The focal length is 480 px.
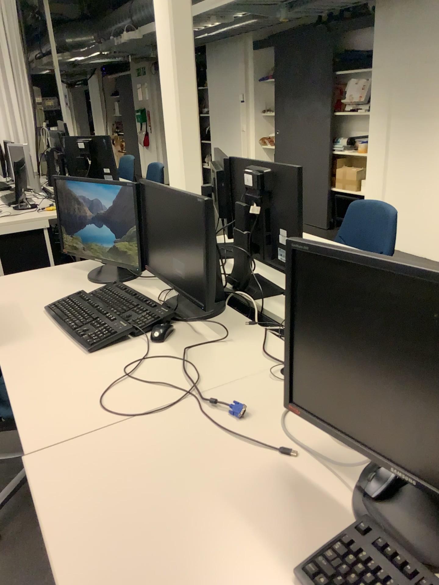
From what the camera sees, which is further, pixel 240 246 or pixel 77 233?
pixel 77 233

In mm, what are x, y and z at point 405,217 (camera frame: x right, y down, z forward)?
(1762, -653, 4586)

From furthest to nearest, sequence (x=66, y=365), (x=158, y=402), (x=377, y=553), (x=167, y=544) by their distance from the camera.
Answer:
1. (x=66, y=365)
2. (x=158, y=402)
3. (x=167, y=544)
4. (x=377, y=553)

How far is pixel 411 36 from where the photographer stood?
408 cm

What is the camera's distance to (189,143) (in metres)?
3.57

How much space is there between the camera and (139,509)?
919mm

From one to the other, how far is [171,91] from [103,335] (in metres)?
2.46

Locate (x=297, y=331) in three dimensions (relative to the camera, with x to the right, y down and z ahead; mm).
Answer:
(152, 87, 935)

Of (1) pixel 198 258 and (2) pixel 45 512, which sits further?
(1) pixel 198 258

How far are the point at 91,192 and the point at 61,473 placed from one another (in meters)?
1.40

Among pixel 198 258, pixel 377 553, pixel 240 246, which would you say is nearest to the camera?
pixel 377 553

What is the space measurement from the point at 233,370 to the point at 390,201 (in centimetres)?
375

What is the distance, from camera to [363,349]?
0.82 meters

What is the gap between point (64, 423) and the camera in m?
1.18

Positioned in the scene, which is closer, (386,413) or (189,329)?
(386,413)

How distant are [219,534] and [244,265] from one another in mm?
1283

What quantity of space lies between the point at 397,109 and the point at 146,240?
3387 millimetres

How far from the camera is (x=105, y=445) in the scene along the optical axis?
1096 millimetres

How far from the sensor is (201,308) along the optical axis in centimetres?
170

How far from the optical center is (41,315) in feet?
5.92

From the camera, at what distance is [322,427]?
3.60 ft

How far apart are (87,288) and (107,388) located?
780mm

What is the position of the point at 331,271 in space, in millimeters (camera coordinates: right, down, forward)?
(196, -25, 841)
